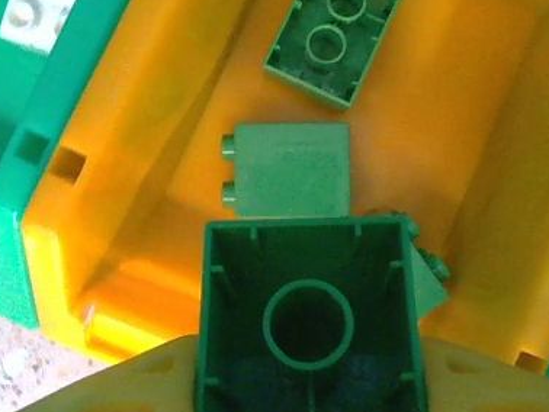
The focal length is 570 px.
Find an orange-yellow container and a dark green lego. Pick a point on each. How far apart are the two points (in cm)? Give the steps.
Orange-yellow container: pixel (522, 97), depth ≈ 19.1 cm
Dark green lego: pixel (311, 331), depth ≈ 9.9 cm
Difference across the image ≈ 8.8 cm
Depth difference = 19.1 - 9.9 = 9.2 cm
Distance = √(difference across the image² + depth difference²) = √(8.8² + 9.2²) = 12.7 cm
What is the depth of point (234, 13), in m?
0.181
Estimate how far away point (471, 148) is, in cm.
20.4
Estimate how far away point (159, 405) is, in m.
0.069
